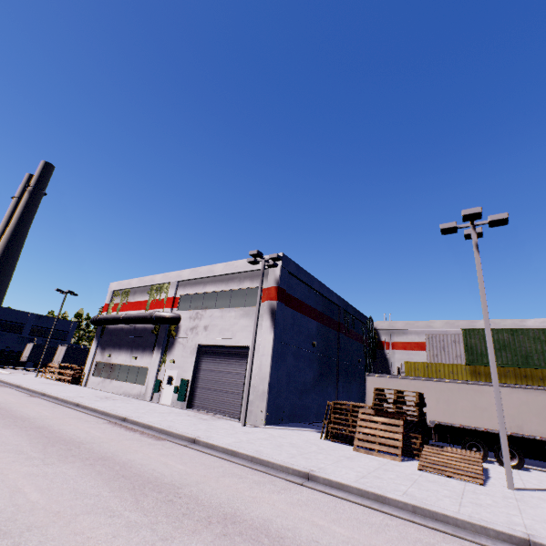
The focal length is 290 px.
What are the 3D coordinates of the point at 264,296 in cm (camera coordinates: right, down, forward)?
(-59, 172, 2026)

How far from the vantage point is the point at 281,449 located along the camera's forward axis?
11206mm

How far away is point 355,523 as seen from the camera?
6.34 meters

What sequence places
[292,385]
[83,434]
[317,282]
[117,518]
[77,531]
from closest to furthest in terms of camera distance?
1. [77,531]
2. [117,518]
3. [83,434]
4. [292,385]
5. [317,282]

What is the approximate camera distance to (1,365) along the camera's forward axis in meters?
46.6

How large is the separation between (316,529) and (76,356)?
44.0 m

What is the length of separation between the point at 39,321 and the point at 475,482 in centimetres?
7329

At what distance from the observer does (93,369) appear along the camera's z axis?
29.2 meters

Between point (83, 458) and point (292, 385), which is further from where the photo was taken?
point (292, 385)

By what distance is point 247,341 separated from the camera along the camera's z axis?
19.7m

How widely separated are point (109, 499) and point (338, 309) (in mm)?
24525

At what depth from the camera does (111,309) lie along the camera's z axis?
103 ft

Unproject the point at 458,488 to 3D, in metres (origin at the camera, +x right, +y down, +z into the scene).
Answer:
(5.69, 6.62, 8.94)

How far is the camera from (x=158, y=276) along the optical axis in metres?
28.1

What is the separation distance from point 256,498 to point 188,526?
7.16 ft

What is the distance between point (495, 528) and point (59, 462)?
1072 cm

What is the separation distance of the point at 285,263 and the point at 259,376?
25.4ft

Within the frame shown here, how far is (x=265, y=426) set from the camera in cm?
1657

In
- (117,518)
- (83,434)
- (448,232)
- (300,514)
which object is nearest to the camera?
(117,518)

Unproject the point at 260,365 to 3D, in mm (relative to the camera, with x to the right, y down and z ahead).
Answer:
(-815, 5849, 18273)

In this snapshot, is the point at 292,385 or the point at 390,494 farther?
the point at 292,385

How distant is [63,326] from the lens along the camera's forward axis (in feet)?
204
